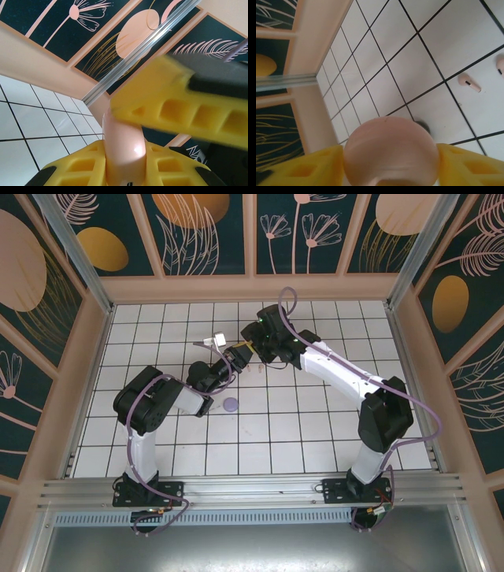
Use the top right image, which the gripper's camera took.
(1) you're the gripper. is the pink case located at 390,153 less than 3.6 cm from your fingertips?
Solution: yes
